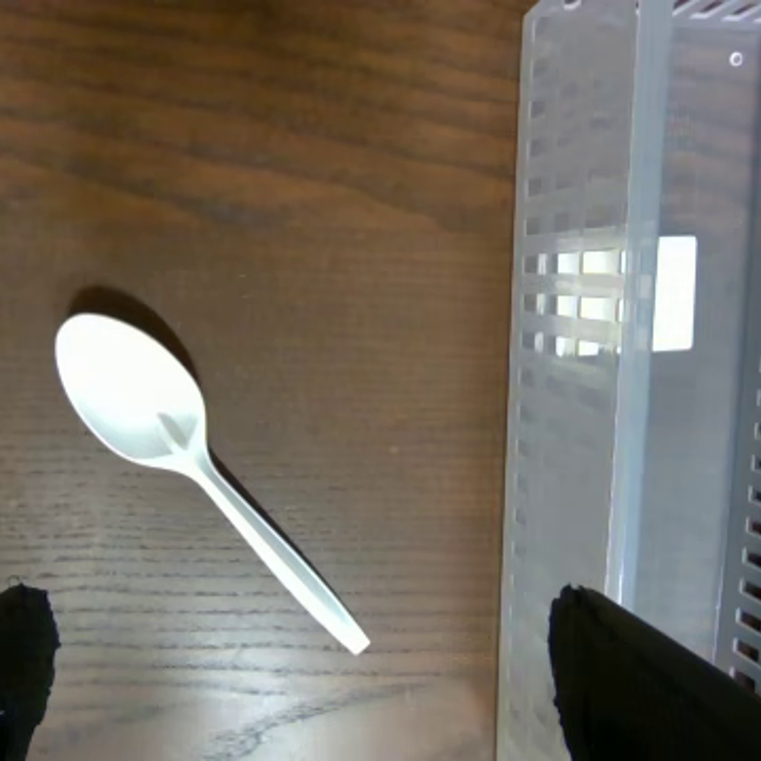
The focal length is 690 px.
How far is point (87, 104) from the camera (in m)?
0.228
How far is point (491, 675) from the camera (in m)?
0.288
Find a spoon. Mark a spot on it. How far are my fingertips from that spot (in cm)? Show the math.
Where the fingertips would meet: pixel (288, 625), depth ≈ 9.5 cm
Spoon: pixel (132, 390), depth ≈ 23.6 cm
Forward = object depth − fingertip depth = 23.6 − 9.5 = 14.1 cm
Right of the fingertips ≈ -5.5 cm
Down from the fingertips ≈ -3.1 cm
Total distance = √(forward² + right² + down²) = √(14.1² + (-5.5)² + (-3.1)²) = 15.4 cm
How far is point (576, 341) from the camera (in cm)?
22.2
